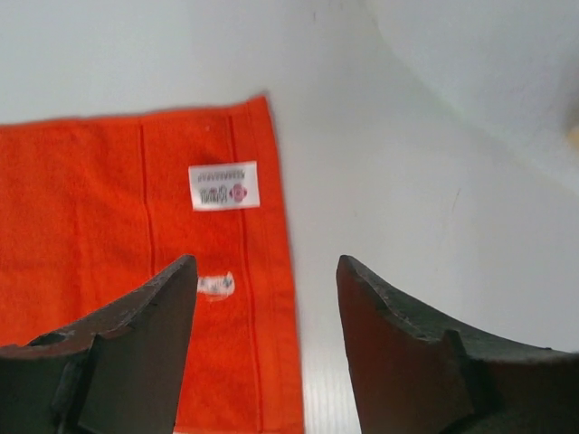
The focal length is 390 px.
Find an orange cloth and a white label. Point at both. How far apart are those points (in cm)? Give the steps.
Orange cloth: pixel (40, 214), depth: about 31.7 cm
White label: pixel (223, 183), depth: about 27.7 cm
Difference in the image plane: about 15.7 cm
Depth difference = 31.7 - 27.7 = 4.0 cm
Distance = sqrt(difference in the image plane^2 + depth difference^2) = sqrt(15.7^2 + 4.0^2) = 16.2 cm
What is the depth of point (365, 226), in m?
0.254
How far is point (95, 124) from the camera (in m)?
0.301
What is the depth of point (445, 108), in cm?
23.9
